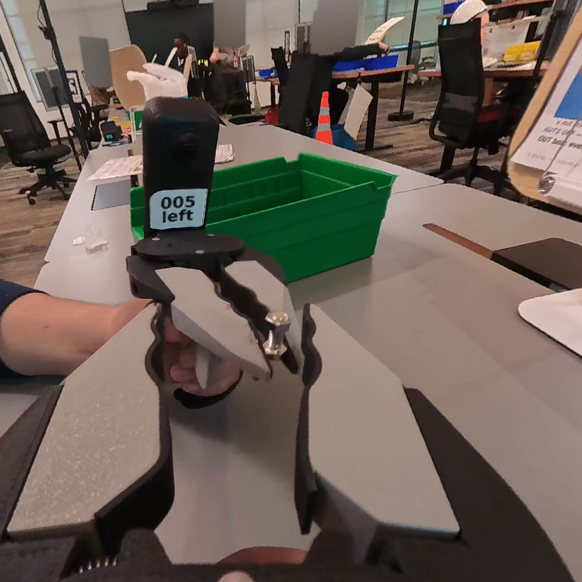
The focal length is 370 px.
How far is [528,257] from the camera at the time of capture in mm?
509

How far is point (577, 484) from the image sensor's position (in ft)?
0.792

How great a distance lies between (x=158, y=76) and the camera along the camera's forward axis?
0.727 m

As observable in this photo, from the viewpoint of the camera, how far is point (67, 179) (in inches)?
160.99

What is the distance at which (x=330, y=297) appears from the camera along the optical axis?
0.442 meters

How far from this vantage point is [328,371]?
98 mm

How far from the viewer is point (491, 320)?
395 mm

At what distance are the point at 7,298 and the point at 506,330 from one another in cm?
46.9

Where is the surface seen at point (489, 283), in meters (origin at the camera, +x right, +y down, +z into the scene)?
(0.217, -0.003, 0.456)

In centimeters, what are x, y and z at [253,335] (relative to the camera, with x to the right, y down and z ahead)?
(-1.7, 2.0, 15.6)

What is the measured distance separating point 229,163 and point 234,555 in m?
1.038

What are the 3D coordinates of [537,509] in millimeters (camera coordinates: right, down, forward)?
(143, 130, 226)

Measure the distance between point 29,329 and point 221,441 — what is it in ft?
0.658

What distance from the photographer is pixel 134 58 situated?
155.5 cm

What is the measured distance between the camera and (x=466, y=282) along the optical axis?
461mm
